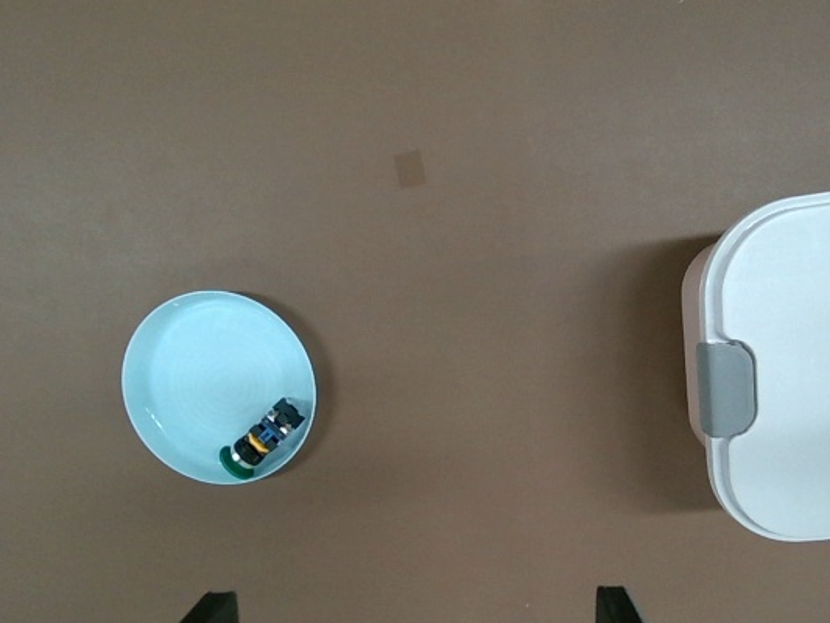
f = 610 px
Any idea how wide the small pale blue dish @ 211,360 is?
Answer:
18.3 centimetres
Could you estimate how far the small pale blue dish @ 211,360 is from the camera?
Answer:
57.1 centimetres
